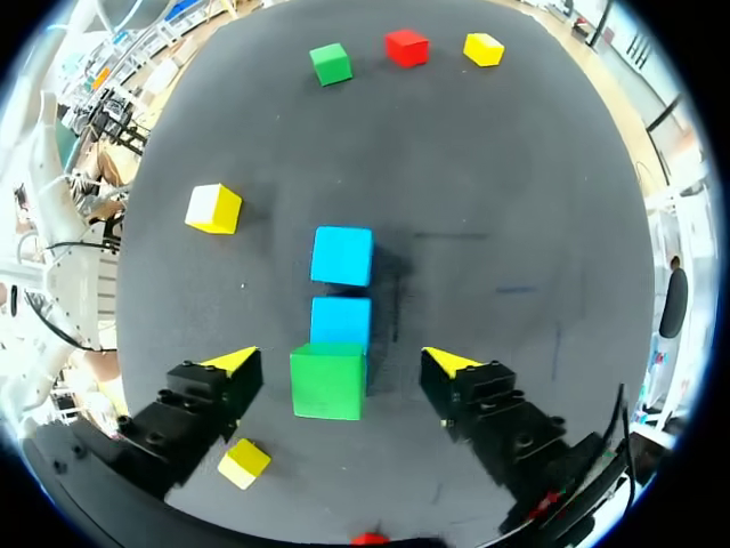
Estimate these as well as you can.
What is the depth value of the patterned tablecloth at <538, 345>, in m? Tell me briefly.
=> No patterned tablecloth in view, so I can't say.
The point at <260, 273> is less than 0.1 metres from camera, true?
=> no
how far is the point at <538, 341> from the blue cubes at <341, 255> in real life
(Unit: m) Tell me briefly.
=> Around 0.154 metres, point to point.
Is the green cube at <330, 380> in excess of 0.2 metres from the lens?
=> no
